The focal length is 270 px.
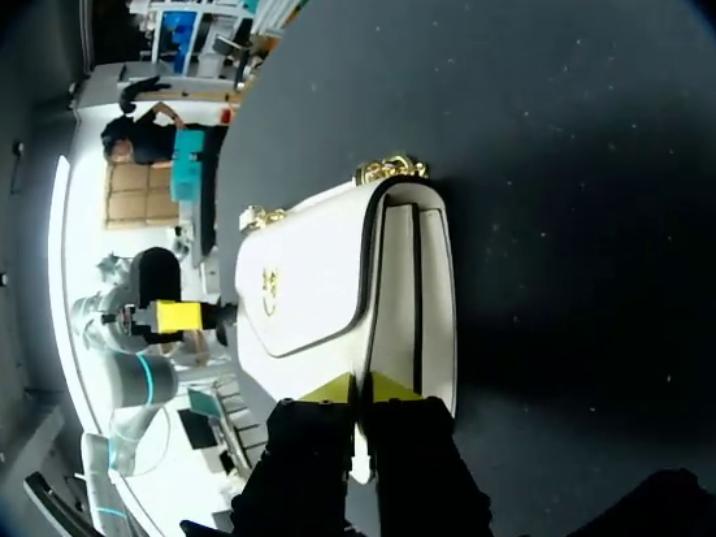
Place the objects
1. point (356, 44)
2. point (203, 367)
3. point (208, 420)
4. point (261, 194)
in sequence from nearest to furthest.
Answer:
1. point (356, 44)
2. point (261, 194)
3. point (203, 367)
4. point (208, 420)

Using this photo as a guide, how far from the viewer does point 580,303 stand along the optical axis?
7.4 centimetres

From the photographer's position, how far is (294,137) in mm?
250

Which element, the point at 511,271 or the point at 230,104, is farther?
the point at 230,104

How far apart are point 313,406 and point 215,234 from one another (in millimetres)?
1365

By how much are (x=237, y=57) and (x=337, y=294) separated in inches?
88.66

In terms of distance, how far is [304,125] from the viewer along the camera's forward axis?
0.232 meters

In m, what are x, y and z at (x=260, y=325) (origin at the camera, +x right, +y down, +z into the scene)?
(-0.062, 0.036, 0.165)

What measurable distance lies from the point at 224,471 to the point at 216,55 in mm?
5028

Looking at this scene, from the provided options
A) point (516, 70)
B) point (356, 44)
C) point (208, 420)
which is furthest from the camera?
point (208, 420)

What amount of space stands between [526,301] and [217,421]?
3.346 metres

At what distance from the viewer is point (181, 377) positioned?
1.468 metres

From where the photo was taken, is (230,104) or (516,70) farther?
(230,104)

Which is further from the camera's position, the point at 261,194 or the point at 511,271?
the point at 261,194

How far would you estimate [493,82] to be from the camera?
91mm

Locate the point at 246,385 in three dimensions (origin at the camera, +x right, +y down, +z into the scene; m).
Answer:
(-0.254, 0.265, 0.549)

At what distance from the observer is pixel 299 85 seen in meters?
0.242

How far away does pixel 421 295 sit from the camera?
11.7 centimetres

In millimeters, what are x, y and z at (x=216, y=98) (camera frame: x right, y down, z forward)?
(-1700, -2035, 2514)

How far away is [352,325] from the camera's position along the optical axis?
0.343 feet

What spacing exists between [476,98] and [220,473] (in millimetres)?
4113

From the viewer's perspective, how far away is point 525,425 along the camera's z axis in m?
0.090

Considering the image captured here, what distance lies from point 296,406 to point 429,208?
0.322ft
